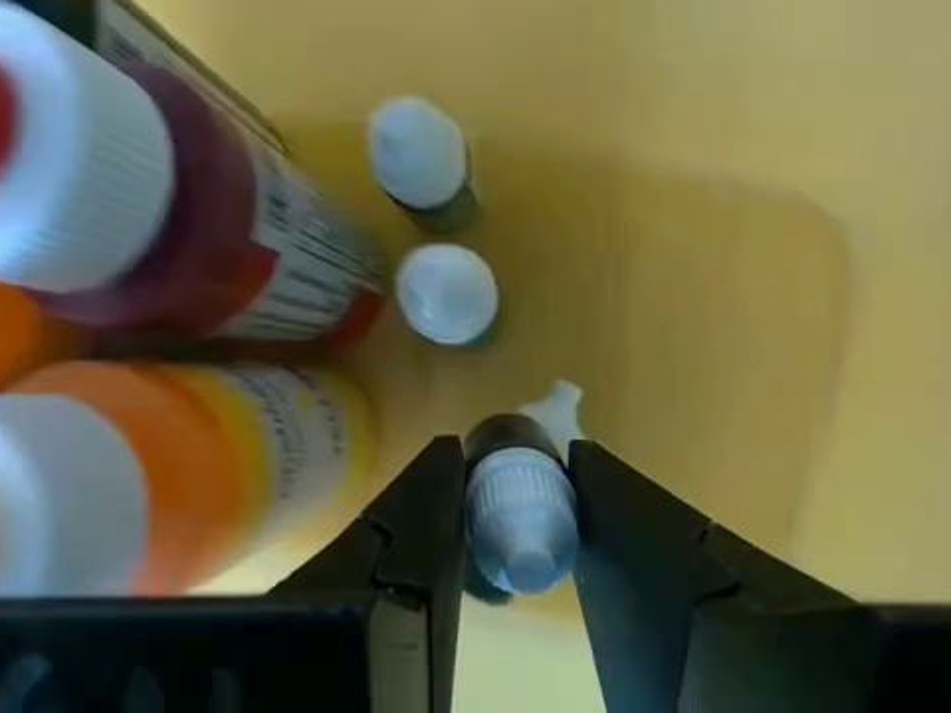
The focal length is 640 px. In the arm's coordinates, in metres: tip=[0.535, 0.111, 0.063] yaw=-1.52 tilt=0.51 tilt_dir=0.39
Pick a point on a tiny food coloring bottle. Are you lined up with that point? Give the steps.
Tiny food coloring bottle: at (522, 509)
Spot straight below the gripper: (529, 475)
Error right in the image ≈ 0.001 m
Error up in the image ≈ -0.003 m
Image right, in the arm's axes = (cos(yaw), sin(yaw)) = (cos(-1.52), sin(-1.52)) = (0.051, -0.999)
Image up, in the arm's axes = (-sin(yaw), cos(yaw)) = (0.999, 0.051)
Move = error right * image right + error up * image up = 0.001 * (0.051, -0.999) + (-0.003) * (0.999, 0.051) = (-0.003, -0.001) m
New position = tip + move = (0.535, 0.111) + (-0.003, -0.001) = (0.532, 0.110) m
Length of the move = sqrt((-0.003)^2 + (-0.001)^2) = 0.003 m
Lined up (within 0.02 m)? 0.003 < 0.02, so yes
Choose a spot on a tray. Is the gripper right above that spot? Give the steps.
Tray: at (702, 258)
Spot straight below the gripper: (529, 475)
Error right in the image ≈ 0.035 m
Error up in the image ≈ 0.047 m
Image right, in the arm's axes = (cos(yaw), sin(yaw)) = (cos(-1.52), sin(-1.52)) = (0.051, -0.999)
Image up, in the arm's axes = (-sin(yaw), cos(yaw)) = (0.999, 0.051)
Move = error right * image right + error up * image up = 0.035 * (0.051, -0.999) + 0.047 * (0.999, 0.051) = (0.049, -0.033) m
New position = tip + move = (0.535, 0.111) + (0.049, -0.033) = (0.584, 0.078) m
Length of the move = sqrt(0.049^2 + (-0.033)^2) = 0.059 m
Lined up (within 0.02 m)? 0.059 >= 0.02, so no
